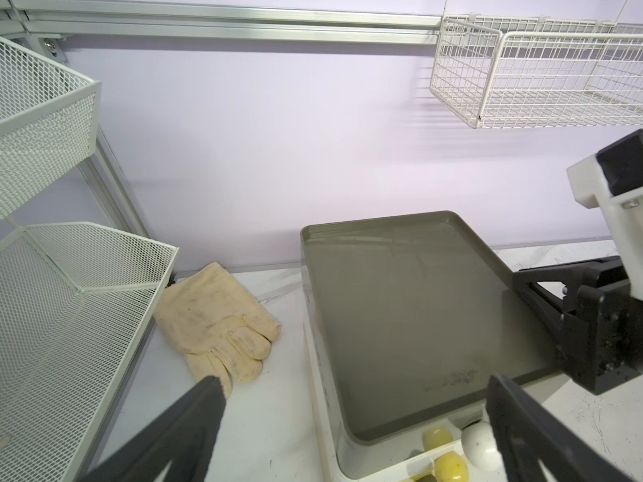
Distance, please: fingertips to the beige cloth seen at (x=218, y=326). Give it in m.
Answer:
0.434 m
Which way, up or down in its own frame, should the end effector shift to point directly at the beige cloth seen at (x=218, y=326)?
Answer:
down
